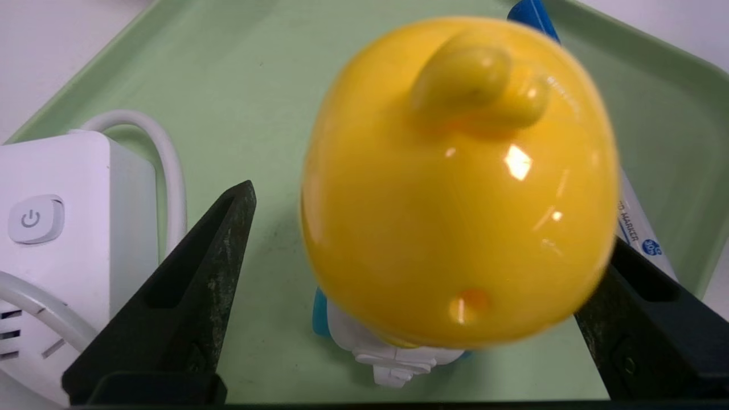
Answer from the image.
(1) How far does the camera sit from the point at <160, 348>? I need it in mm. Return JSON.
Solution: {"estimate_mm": 64}
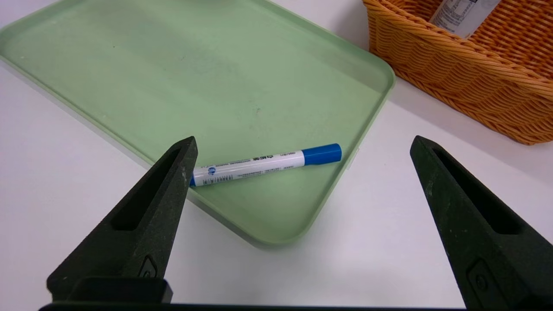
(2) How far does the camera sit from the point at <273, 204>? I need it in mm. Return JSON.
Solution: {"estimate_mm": 250}
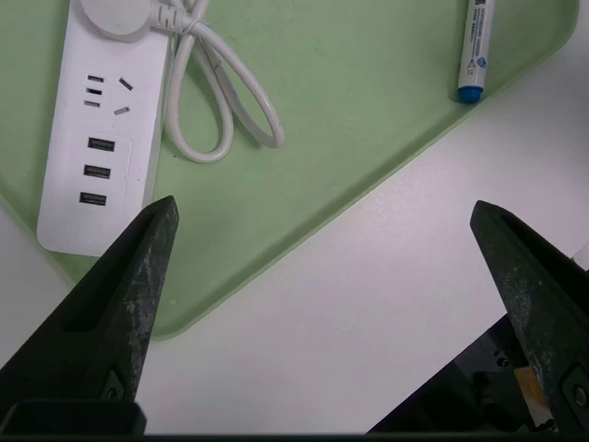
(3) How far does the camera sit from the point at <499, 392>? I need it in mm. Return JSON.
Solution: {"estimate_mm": 421}
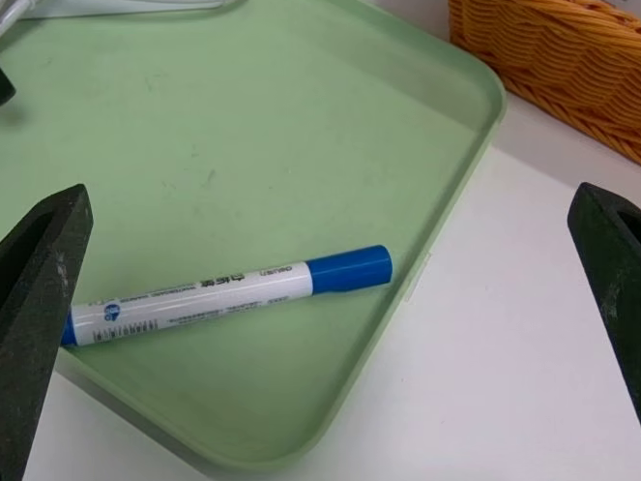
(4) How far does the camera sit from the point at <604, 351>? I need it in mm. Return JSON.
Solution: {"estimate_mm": 299}
